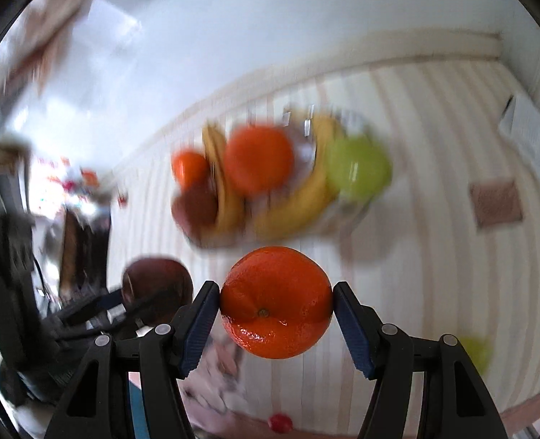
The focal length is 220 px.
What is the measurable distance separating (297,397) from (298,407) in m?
0.01

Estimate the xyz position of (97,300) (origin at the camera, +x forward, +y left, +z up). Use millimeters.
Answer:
(140, 150, -68)

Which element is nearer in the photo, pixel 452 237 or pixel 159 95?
pixel 452 237

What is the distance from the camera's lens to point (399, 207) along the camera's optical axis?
0.20m

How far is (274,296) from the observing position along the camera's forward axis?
0.318ft

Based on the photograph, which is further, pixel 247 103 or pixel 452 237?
pixel 247 103

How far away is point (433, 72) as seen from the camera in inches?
7.65

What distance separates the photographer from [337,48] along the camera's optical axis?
231mm

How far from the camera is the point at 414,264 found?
0.18m

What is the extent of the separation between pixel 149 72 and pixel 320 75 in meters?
0.26

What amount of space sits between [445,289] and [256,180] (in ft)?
0.70

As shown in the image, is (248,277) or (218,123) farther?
(218,123)

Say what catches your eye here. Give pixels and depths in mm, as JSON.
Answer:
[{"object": "orange", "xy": [276, 302], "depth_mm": 96}]

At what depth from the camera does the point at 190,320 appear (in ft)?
0.26

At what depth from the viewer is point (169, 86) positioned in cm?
29.0

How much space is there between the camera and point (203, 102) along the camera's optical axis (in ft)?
1.10

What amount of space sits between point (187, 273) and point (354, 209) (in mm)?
163

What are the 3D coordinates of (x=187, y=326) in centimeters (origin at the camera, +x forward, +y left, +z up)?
(7.5, 3.2, -4.1)
